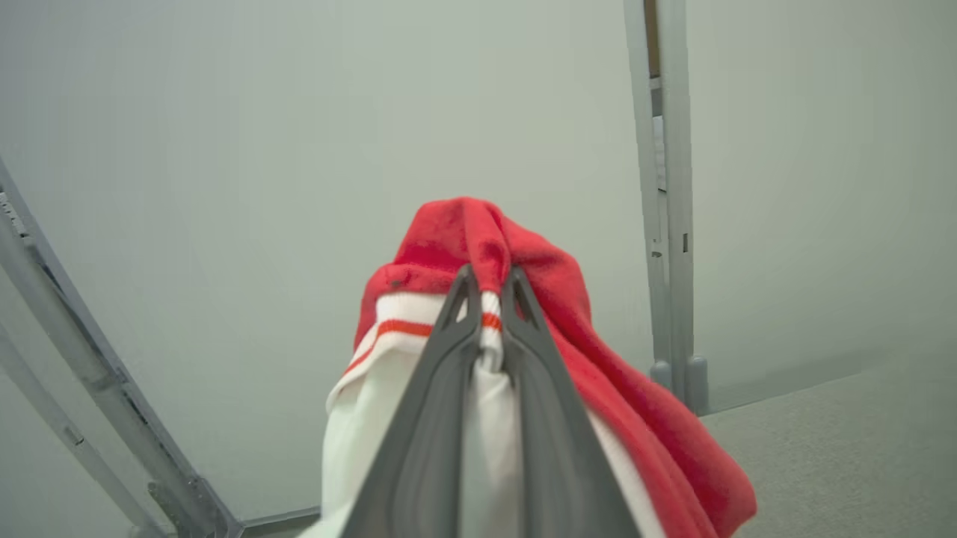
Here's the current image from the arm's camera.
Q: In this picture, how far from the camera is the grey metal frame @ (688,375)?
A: 0.703 m
